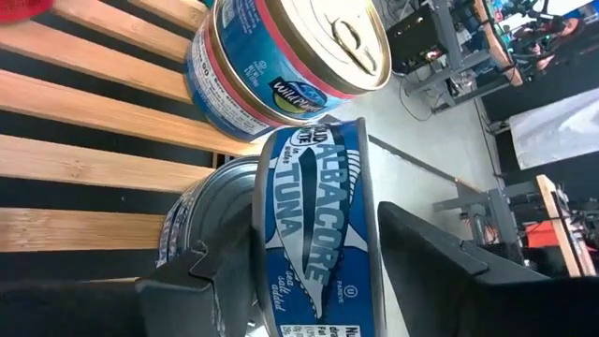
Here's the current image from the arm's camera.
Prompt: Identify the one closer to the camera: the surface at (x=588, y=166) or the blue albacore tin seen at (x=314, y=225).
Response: Closer: the blue albacore tin seen at (x=314, y=225)

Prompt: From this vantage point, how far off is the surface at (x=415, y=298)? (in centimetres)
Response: The surface at (x=415, y=298) sits about 8 centimetres away.

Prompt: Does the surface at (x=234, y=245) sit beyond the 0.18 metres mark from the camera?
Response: no

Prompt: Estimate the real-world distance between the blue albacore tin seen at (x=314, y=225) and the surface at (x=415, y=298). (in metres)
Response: It's about 0.03 metres.

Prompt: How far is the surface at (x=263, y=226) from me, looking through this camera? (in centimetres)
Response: Around 9 centimetres.

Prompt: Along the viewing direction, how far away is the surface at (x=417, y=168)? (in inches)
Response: It's roughly 102 inches from the lens.

